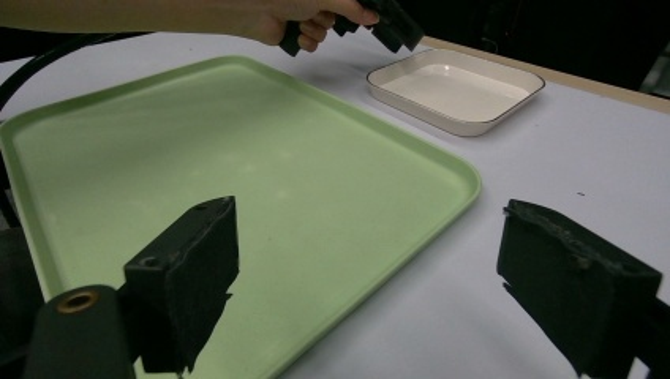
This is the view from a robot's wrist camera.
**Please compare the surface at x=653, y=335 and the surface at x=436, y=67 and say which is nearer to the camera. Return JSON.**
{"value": "surface at x=653, y=335"}

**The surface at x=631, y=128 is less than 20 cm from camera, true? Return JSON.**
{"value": false}

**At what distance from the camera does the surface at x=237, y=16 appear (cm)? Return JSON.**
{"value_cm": 34.4}

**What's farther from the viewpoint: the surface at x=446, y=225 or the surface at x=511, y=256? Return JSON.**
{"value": "surface at x=446, y=225"}

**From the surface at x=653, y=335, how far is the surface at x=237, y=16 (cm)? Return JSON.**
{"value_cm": 37.9}

